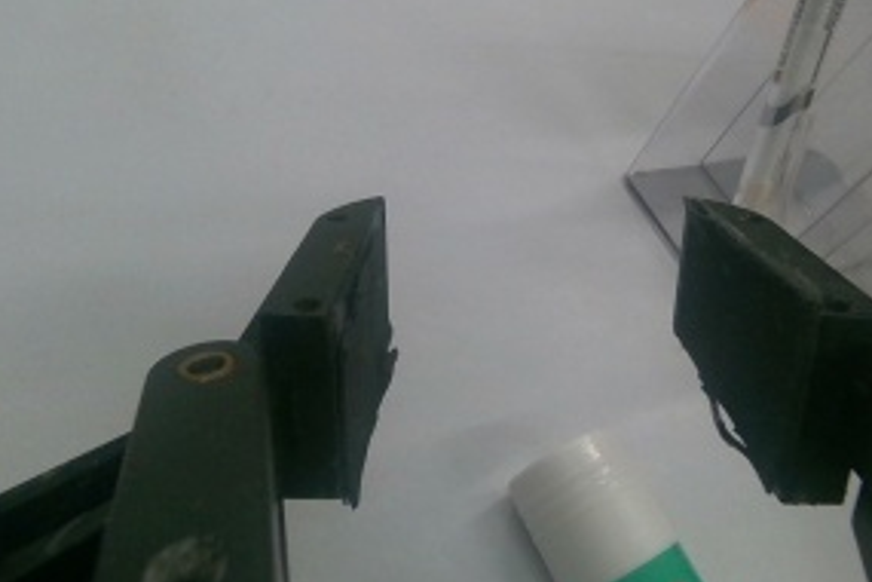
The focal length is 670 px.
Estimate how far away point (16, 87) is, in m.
0.175
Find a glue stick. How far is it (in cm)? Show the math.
Position in the image: (595, 522)
Edge pixels: (553, 574), (665, 512)
Apparent size = √((665 − 553)² + (574 − 512)²) = 128 px
True size ≈ 2.5 cm
Distance = focal length × true size ÷ apparent size = 670 × 2.5 ÷ 128 = 13.1 cm
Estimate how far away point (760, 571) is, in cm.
15.8
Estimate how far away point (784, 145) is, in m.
0.187
